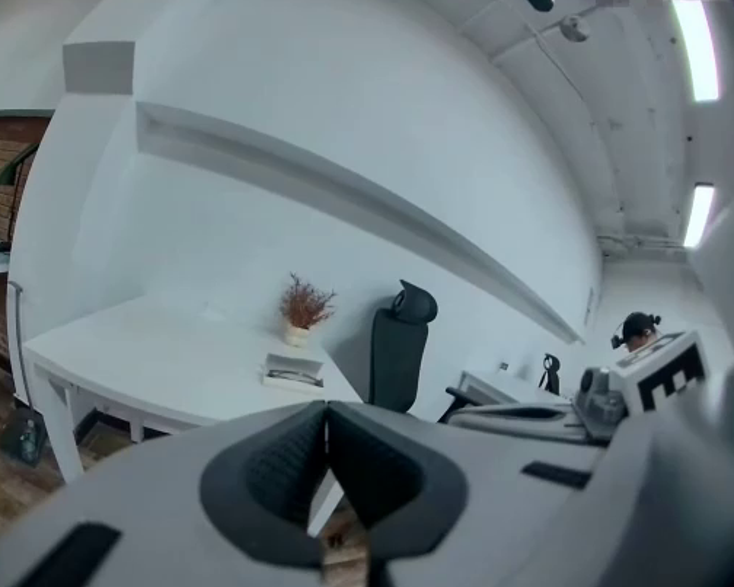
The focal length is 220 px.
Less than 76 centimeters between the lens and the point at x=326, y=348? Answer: Nope.
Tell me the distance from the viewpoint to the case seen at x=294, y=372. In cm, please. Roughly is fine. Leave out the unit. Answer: 54
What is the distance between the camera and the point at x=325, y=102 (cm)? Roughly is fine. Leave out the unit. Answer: 70
